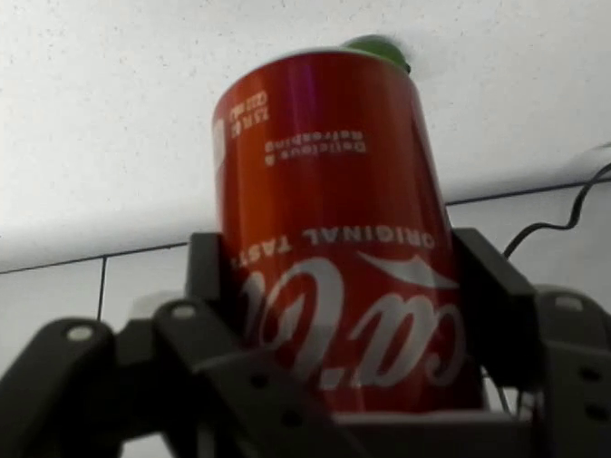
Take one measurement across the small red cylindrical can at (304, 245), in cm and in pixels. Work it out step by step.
True size ≈ 5.2 cm
Edges: (226, 261), (447, 219)
Size in pixels = √((447 - 226)² + (261 - 219)²) = 225 px
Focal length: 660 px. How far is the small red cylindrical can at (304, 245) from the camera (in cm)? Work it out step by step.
Depth = focal length × true size / size in pixels = 660 × 5.2 / 225 = 15.3 cm
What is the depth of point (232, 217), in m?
0.16
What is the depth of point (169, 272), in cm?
75.3
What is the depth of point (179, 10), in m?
0.54
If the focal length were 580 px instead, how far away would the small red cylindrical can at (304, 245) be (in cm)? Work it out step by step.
Depth = focal length × true size / size in pixels = 580 × 5.2 / 225 = 13.4 cm
